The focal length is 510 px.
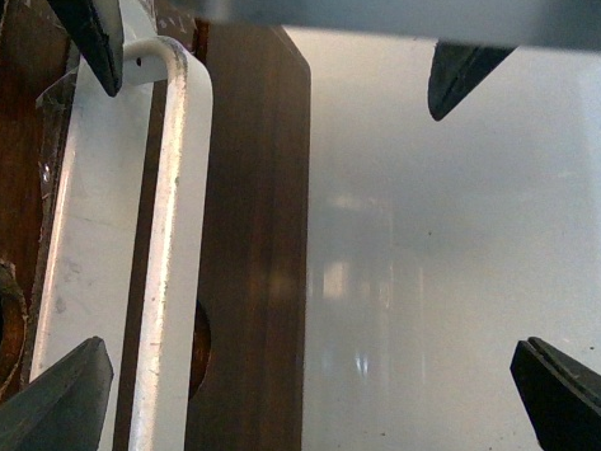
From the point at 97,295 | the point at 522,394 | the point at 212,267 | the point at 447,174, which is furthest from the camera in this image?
the point at 447,174

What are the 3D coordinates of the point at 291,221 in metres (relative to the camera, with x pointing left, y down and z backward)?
(0.005, -0.002, -0.279)

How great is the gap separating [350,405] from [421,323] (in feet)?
0.185

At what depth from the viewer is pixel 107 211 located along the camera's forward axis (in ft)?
0.462

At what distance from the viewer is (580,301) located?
0.233m

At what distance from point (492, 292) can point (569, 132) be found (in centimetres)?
8.6

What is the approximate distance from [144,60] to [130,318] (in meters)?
0.075

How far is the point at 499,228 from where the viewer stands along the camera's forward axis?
0.257 meters

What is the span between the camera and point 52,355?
0.119 metres

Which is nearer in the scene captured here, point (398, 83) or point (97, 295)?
point (97, 295)

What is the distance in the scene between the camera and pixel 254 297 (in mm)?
229

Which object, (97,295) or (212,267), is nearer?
(97,295)

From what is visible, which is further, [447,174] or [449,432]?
[447,174]

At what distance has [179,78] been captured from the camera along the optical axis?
0.136 meters

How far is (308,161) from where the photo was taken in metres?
0.311

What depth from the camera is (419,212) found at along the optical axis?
276 millimetres

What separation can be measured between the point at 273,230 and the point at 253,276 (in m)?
0.034

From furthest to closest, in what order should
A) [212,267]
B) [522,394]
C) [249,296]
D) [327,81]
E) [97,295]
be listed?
[327,81]
[249,296]
[212,267]
[97,295]
[522,394]

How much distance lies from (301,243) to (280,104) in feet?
0.254

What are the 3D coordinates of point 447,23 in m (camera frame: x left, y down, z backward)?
(-0.021, -0.030, -0.077)

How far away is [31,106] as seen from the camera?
12.8cm

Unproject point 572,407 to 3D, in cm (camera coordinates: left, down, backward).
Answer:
(-4.5, 3.0, -8.6)

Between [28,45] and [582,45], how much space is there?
0.126 metres
